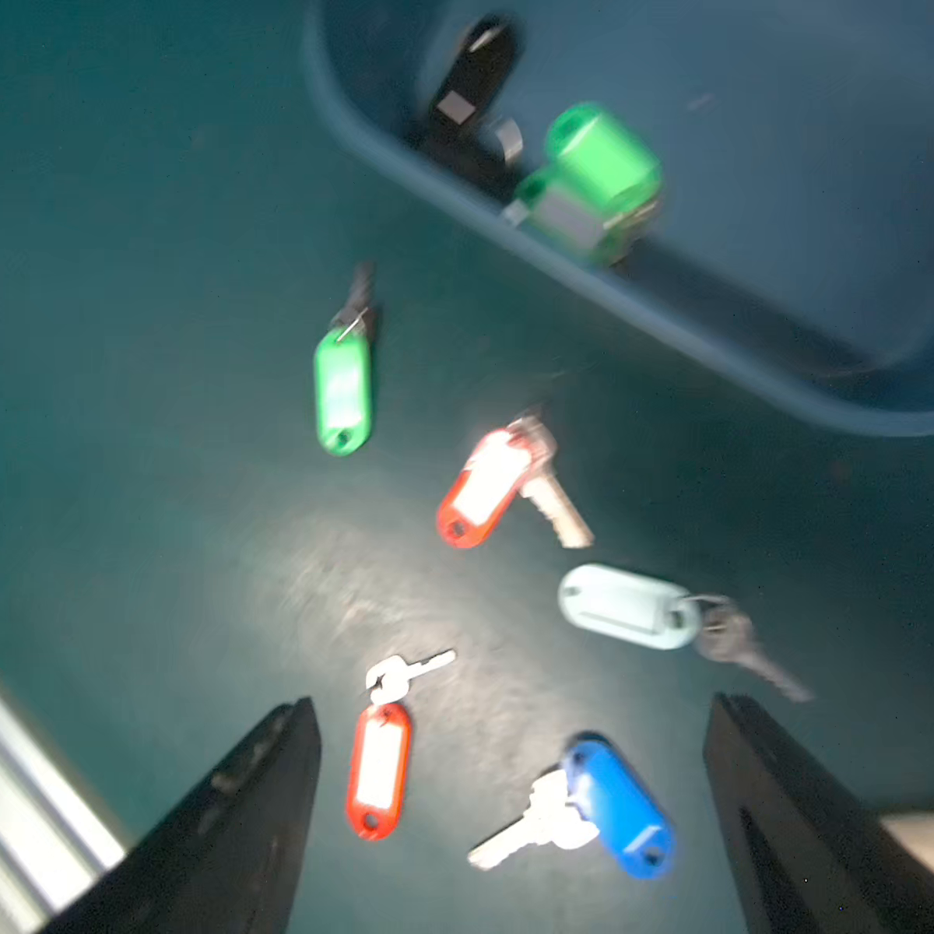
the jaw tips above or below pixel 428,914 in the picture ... above
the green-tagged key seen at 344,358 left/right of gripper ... left
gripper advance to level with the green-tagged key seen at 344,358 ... 15 centimetres
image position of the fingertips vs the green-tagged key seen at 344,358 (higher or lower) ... lower
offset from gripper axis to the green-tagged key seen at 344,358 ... 7 centimetres to the left, then 2 centimetres up
